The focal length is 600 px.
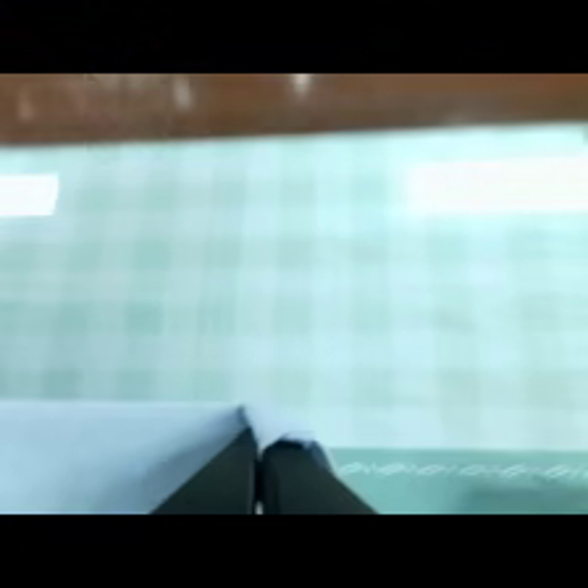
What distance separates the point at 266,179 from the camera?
694 mm

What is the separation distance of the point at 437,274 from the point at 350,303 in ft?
0.311

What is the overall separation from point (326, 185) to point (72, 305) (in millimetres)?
315

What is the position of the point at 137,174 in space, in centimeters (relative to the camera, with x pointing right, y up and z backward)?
(-14.0, 18.2, -71.9)

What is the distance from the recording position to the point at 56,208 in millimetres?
713

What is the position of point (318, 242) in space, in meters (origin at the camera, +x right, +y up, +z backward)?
(0.069, 0.092, -0.656)

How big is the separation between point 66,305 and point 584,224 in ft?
1.819

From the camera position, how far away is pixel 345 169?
687mm

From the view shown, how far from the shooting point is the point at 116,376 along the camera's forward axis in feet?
2.044

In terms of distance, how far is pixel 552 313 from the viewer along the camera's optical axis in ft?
1.946

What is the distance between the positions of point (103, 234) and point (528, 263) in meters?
0.462

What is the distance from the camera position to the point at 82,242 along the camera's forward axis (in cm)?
69.1

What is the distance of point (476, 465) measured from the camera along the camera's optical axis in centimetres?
54.3

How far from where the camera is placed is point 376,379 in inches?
23.12

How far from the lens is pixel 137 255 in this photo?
67.6 centimetres

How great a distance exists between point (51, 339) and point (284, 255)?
268 millimetres

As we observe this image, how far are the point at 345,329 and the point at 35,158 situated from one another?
44.0 centimetres

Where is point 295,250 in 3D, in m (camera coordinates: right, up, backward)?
(0.044, 0.083, -0.656)
